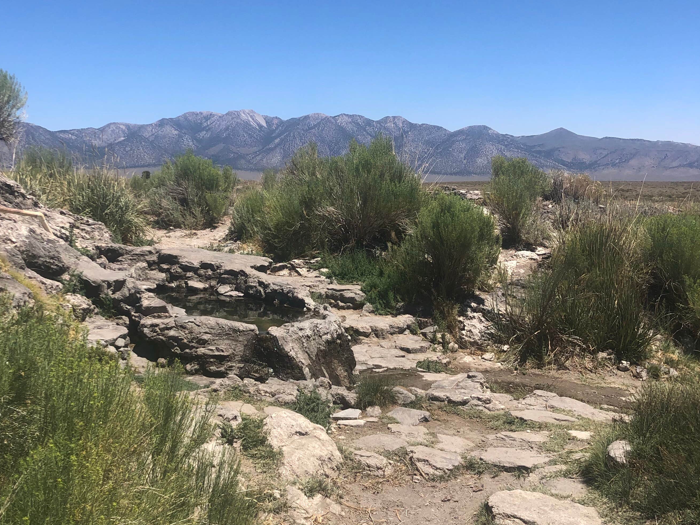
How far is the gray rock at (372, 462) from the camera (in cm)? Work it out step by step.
Edge pixels: (353, 451), (390, 469)
True size ≈ 30.4 cm
Apparent size = √((390 − 353)² + (469 − 451)²) = 41 px
Focal length ≈ 620 px
Distance from the camera = focal length × true size / apparent size = 620 × 30.4 / 41 = 459.7 cm
